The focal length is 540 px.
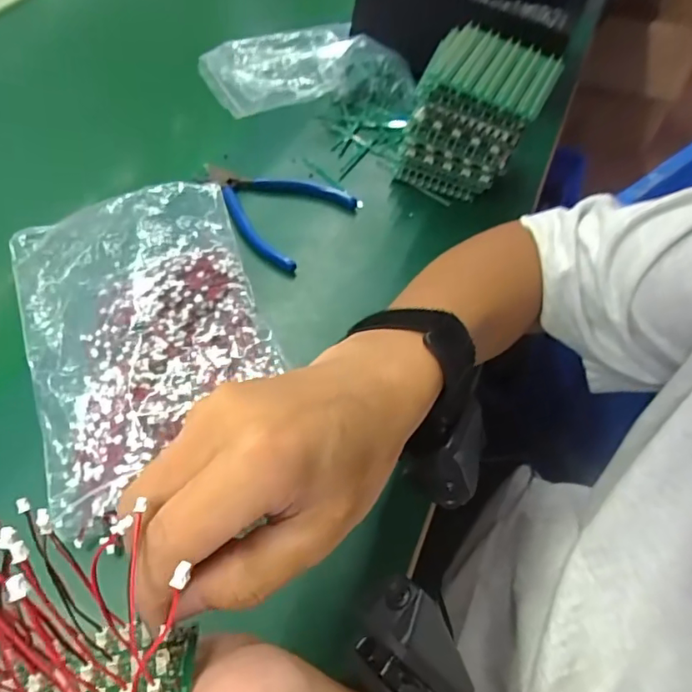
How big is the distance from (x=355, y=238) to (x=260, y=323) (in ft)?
0.46

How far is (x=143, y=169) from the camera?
3.512 ft

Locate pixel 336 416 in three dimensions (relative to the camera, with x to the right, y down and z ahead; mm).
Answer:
(-3, 25, 192)

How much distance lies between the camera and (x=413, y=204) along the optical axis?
1.712 feet

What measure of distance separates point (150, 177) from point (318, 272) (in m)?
0.78

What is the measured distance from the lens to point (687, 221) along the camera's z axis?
11.84 inches

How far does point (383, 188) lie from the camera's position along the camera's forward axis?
0.53 m

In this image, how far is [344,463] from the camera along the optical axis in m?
0.19

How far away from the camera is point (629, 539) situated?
1.059 feet

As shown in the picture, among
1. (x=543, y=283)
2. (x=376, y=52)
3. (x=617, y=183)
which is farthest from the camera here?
(x=617, y=183)

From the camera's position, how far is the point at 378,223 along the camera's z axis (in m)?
0.50

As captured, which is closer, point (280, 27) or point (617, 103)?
point (280, 27)

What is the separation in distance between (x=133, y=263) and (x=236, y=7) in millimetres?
1003

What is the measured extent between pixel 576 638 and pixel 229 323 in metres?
0.31

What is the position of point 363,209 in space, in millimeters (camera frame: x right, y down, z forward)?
(17, -128, 509)

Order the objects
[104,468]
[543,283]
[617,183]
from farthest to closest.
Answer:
[617,183], [543,283], [104,468]

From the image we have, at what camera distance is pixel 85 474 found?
12.24 inches

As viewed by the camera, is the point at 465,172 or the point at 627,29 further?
the point at 627,29

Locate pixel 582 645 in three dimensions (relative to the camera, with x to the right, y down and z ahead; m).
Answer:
(0.146, 0.185, 0.334)

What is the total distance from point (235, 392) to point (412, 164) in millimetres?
399

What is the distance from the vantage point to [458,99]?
43.8cm

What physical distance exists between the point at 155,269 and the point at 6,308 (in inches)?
20.09

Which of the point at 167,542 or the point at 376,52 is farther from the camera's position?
the point at 376,52
